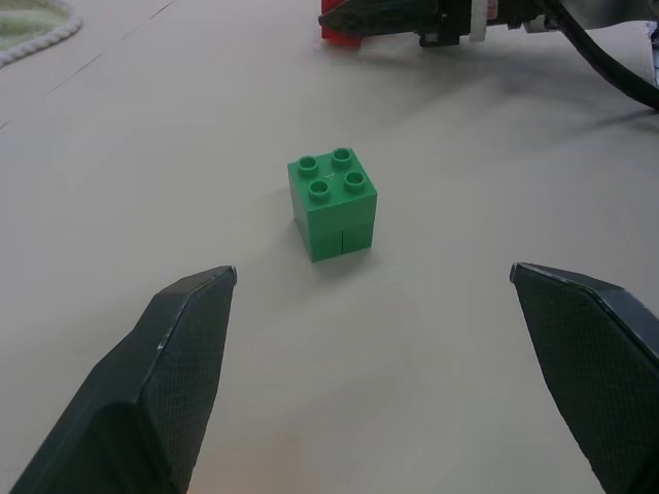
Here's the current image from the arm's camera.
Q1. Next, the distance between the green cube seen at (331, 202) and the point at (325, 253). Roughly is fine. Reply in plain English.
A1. 3 cm

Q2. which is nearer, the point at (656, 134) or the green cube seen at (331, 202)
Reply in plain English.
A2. That would be the green cube seen at (331, 202).

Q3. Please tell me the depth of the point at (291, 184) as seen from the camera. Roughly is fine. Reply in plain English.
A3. Looks like 19 cm.

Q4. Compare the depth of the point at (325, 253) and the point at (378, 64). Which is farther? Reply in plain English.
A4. The point at (378, 64) sits farther back.

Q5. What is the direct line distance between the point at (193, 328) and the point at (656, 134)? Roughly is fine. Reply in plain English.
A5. Close to 28 cm.

